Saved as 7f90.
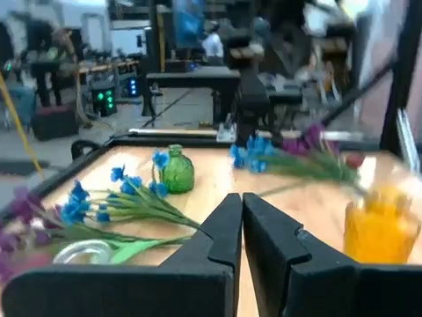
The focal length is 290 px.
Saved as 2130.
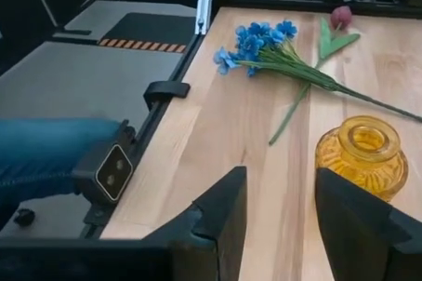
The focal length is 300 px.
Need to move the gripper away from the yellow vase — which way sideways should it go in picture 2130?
Left
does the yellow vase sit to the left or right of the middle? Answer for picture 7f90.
Right
